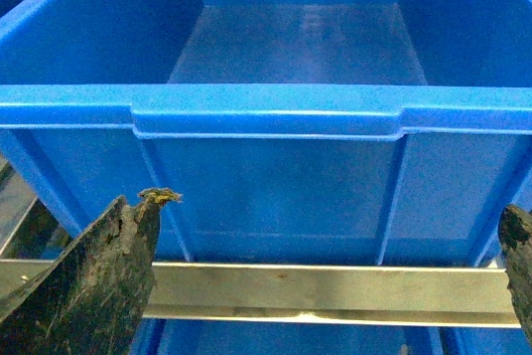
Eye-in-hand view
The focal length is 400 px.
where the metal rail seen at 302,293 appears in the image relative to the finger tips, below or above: Below
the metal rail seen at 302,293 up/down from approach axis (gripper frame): Down 18 cm
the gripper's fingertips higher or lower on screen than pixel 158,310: Higher
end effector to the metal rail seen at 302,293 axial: 11 cm
